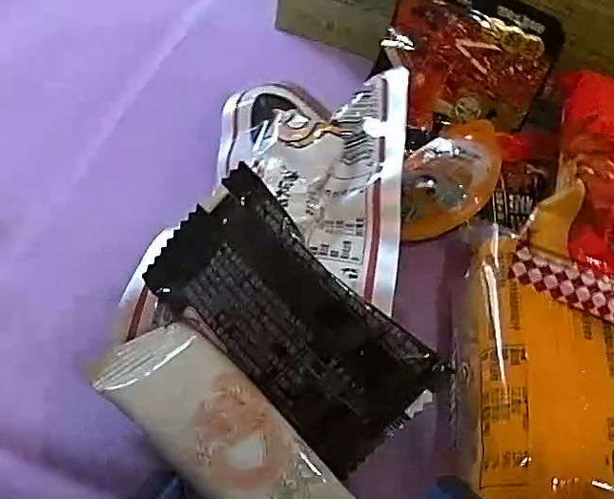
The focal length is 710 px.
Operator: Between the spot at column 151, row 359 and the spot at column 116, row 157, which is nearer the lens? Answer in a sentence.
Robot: The spot at column 151, row 359 is closer to the camera.
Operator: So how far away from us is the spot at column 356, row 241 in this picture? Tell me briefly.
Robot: Somewhere near 17.8 cm.
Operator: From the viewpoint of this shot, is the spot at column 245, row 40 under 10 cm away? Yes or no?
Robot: no
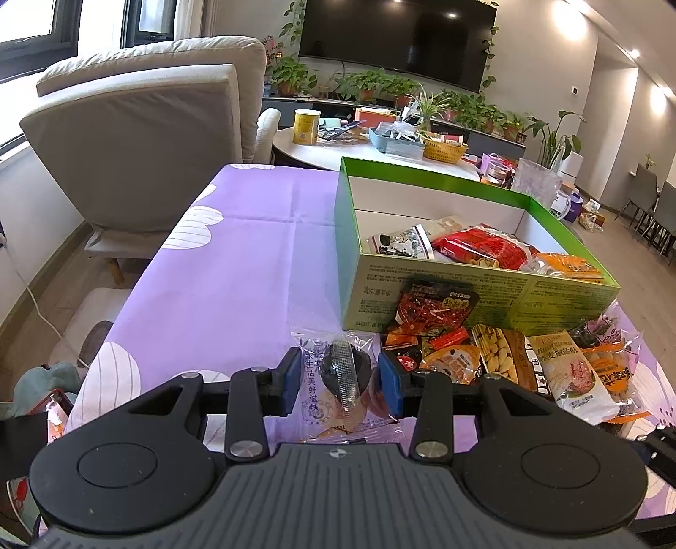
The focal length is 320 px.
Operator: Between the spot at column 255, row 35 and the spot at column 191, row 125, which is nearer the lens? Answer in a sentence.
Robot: The spot at column 191, row 125 is closer to the camera.
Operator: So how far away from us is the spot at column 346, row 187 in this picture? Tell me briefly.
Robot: Somewhere near 28.1 cm.
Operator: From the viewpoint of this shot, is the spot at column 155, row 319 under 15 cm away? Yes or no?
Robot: no
